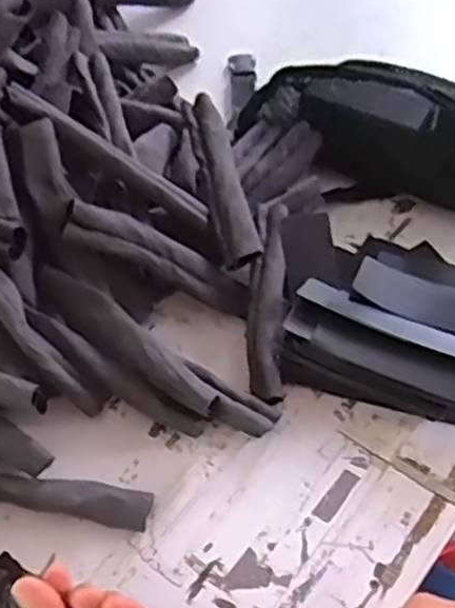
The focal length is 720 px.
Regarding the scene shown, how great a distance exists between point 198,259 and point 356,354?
0.548 ft

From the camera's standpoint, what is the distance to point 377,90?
74.5 centimetres

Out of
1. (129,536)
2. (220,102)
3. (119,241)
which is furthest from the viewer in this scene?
(220,102)

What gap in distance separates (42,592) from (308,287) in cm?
36.3

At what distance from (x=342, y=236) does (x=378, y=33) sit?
0.53 m

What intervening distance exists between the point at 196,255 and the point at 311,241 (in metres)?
0.11

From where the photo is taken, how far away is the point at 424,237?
0.76 meters

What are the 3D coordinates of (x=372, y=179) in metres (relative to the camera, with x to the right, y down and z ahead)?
(0.148, -0.120, 0.782)

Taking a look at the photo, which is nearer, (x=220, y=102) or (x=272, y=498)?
(x=272, y=498)

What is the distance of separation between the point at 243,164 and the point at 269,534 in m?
0.37

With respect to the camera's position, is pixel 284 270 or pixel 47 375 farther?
pixel 284 270

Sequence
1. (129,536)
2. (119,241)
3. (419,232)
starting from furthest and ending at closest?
(419,232)
(119,241)
(129,536)

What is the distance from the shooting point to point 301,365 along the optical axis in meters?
0.63

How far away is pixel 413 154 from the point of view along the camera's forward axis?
2.483ft

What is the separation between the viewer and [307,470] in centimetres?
59.7

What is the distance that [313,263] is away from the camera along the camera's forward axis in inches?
27.15

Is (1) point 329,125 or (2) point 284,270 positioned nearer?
(2) point 284,270

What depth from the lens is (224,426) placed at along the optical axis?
2.040 feet

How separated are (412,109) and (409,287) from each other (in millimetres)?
174

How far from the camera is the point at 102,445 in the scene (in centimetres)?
61.8

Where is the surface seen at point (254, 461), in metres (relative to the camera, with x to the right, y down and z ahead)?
(0.023, 0.134, 0.606)

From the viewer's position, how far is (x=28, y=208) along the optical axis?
0.62 meters

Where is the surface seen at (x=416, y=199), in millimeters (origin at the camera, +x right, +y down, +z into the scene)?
(192, -99, 771)
